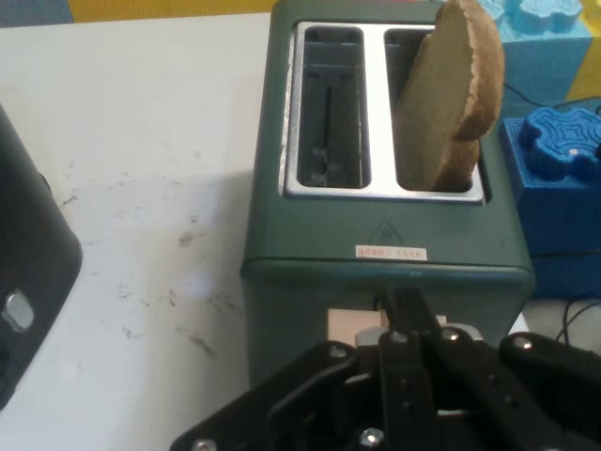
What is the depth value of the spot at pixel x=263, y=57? 23.4 inches
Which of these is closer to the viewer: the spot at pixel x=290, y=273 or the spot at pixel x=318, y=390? the spot at pixel x=318, y=390
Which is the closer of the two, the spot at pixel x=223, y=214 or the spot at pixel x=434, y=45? the spot at pixel x=434, y=45
